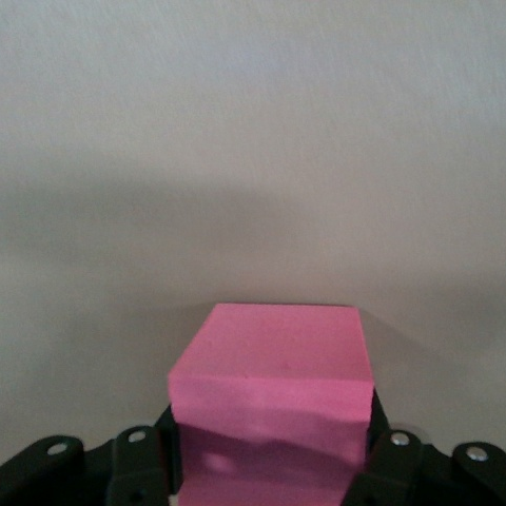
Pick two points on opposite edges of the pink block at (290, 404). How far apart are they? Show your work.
Physical size ≈ 5.6 cm
Edges: (172, 404), (370, 404)
Size in pixels = 370 − 172 = 198 px
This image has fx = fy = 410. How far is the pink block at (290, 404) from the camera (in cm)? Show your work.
Depth = focal length × physical size ÷ size in pixels = 410 × 5.6 ÷ 198 = 11.6 cm
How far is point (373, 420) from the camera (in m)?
0.126
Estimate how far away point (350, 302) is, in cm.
16.9
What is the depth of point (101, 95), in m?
0.153
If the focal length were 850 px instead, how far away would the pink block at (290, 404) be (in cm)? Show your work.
Depth = focal length × physical size ÷ size in pixels = 850 × 5.6 ÷ 198 = 24.0 cm
